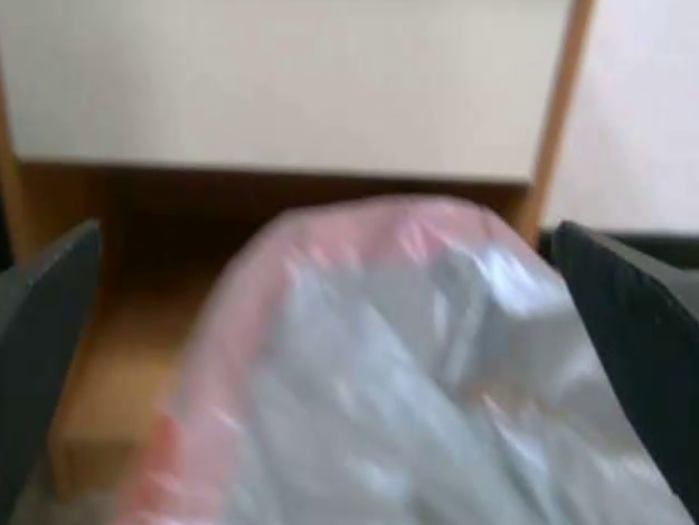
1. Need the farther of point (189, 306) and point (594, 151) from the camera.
point (594, 151)
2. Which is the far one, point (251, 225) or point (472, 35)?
point (251, 225)
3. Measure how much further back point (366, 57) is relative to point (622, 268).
23.8 cm
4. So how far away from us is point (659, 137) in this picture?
79.5 cm
